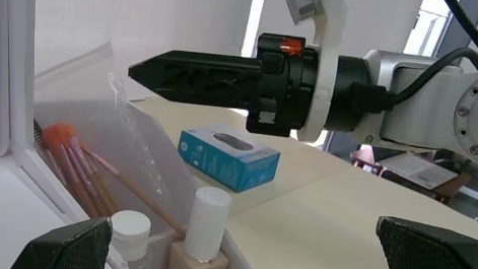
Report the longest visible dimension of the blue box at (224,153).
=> About 5.6 inches
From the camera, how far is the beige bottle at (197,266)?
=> About 10.6 inches
